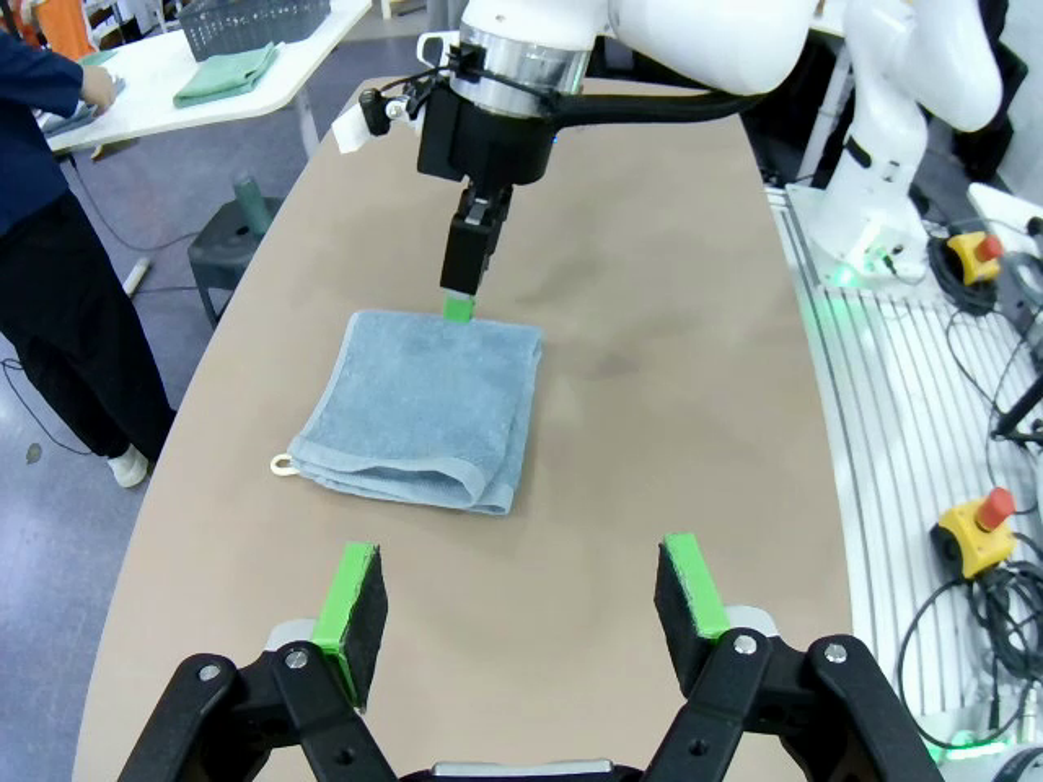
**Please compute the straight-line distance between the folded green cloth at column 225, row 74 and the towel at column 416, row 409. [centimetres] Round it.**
about 86 cm

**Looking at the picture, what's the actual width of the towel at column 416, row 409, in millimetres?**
about 184 mm

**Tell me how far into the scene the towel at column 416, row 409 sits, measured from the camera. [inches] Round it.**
about 20 in

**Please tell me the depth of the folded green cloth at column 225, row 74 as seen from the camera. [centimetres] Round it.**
about 89 cm

